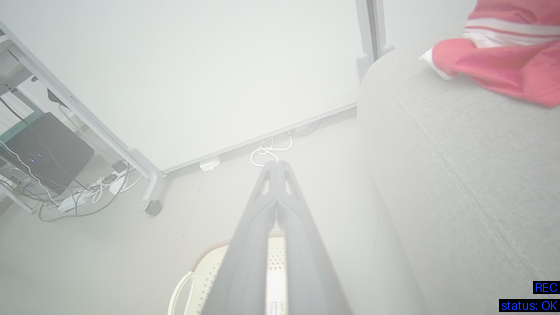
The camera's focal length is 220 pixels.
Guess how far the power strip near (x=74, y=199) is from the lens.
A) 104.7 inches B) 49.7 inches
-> B) 49.7 inches
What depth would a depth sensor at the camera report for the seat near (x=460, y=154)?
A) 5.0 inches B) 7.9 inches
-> B) 7.9 inches
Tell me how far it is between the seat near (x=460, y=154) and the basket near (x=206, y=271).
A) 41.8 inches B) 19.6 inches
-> B) 19.6 inches
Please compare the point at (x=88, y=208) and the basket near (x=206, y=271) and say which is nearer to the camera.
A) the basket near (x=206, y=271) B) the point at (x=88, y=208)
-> A) the basket near (x=206, y=271)
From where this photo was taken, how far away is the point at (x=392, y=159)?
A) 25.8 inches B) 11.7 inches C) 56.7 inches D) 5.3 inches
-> B) 11.7 inches
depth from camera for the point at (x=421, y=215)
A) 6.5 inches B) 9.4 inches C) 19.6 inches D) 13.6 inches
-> B) 9.4 inches
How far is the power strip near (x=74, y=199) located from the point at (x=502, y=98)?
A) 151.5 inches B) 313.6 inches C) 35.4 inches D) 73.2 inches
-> D) 73.2 inches
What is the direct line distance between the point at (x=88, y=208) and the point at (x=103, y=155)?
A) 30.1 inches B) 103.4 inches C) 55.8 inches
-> A) 30.1 inches
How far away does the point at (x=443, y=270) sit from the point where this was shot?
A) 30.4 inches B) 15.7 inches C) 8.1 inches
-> C) 8.1 inches
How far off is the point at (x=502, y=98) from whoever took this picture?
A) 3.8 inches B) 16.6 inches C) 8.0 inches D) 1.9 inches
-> C) 8.0 inches
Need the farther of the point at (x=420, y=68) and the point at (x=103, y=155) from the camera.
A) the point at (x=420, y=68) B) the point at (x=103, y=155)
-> B) the point at (x=103, y=155)
